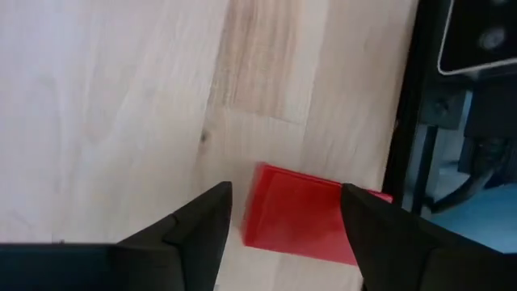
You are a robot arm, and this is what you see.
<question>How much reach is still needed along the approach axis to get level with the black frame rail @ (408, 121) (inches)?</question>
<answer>about 1.3 in</answer>
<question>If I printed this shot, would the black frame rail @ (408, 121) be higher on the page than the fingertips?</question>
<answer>yes</answer>
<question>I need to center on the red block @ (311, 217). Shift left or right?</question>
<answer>right</answer>
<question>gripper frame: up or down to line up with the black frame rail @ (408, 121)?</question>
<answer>up</answer>
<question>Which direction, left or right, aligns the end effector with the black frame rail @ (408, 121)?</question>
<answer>right</answer>
